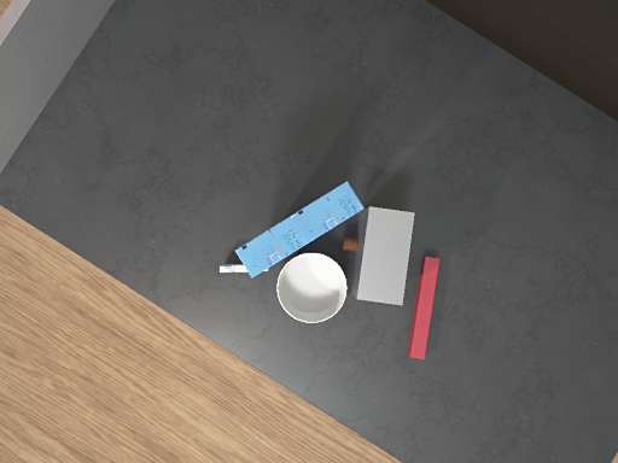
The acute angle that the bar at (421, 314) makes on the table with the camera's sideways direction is 81 degrees.
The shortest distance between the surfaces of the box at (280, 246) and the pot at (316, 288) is 1.0cm.
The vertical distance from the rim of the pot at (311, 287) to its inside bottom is 4.5cm.
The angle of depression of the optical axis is 89 degrees.
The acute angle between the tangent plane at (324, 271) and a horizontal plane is 0 degrees.
